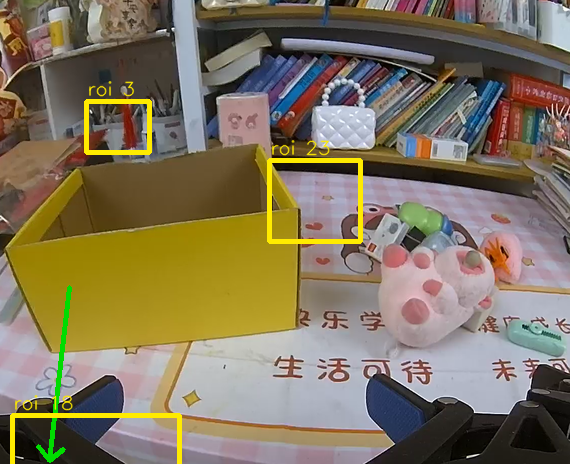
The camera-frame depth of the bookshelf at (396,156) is 719 mm.
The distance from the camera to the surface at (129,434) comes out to 226 mm.
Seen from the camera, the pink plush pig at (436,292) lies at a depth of 283 mm.
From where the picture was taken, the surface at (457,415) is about 84 mm away.
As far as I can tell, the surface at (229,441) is 229 mm from the camera.
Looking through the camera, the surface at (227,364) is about 295 mm away.
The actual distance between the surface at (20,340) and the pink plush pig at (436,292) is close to 400 mm.
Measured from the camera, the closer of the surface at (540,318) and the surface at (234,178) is the surface at (540,318).
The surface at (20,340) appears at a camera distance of 306 mm.
